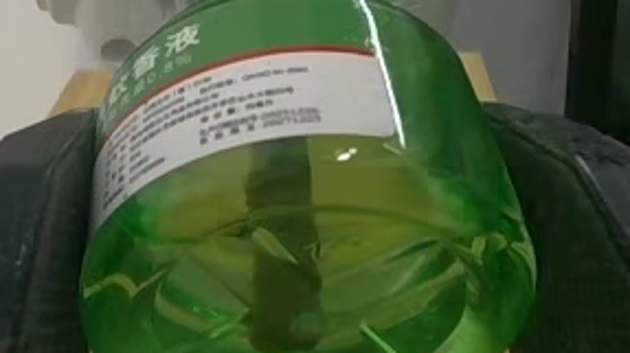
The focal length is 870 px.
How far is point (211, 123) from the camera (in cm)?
7.3
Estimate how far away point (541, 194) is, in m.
0.08
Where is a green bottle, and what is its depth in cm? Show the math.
Pixel: (312, 257)
Endpoints: (98, 172), (521, 219)
Size in pixels = sqrt((521 - 98)^2 + (219 - 172)^2) = 426 px
Real size: about 3.7 cm
Depth = focal length * real size / size in pixels = 870 * 3.7 / 426 = 7.6 cm
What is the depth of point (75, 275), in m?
0.08
